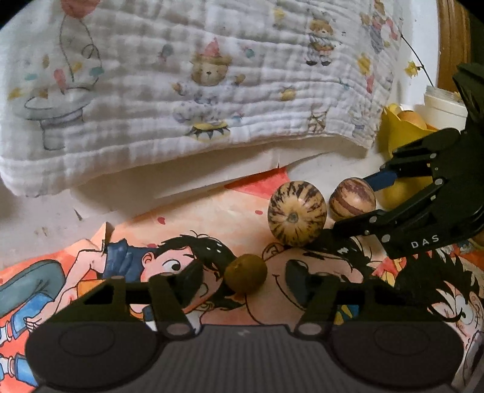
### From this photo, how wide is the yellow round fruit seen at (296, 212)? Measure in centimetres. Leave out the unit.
4.7

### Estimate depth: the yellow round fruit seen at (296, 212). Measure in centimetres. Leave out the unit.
16.5

